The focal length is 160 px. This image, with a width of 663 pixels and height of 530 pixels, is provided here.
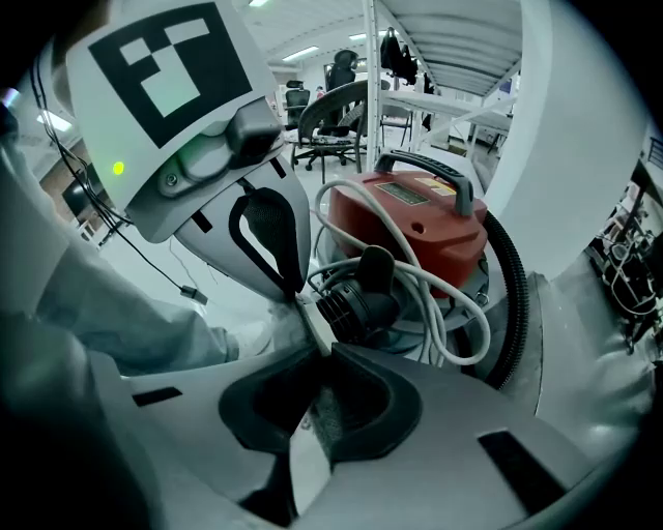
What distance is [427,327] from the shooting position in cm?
12.9

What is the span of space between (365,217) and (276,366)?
0.14 m

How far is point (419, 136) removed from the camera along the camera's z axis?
1.64 meters

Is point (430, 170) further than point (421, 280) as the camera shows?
Yes

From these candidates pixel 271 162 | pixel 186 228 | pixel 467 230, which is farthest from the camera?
pixel 467 230

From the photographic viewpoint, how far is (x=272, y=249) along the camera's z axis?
143 millimetres

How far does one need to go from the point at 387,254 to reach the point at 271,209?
9.8 cm

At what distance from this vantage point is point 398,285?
0.14 m

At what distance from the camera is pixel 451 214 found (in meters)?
0.14

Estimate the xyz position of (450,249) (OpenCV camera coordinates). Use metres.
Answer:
(0.113, -0.015, 0.124)

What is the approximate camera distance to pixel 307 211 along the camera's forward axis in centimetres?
13.3

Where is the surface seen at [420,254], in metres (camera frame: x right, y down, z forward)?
(0.079, -0.010, 0.124)

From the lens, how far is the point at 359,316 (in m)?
0.13

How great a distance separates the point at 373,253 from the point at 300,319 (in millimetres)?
86

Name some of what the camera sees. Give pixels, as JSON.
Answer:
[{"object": "black hose", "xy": [513, 301]}]

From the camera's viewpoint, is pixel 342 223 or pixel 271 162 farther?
pixel 342 223

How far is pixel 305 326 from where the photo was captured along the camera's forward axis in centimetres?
13.3

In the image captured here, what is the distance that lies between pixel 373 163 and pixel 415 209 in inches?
22.17
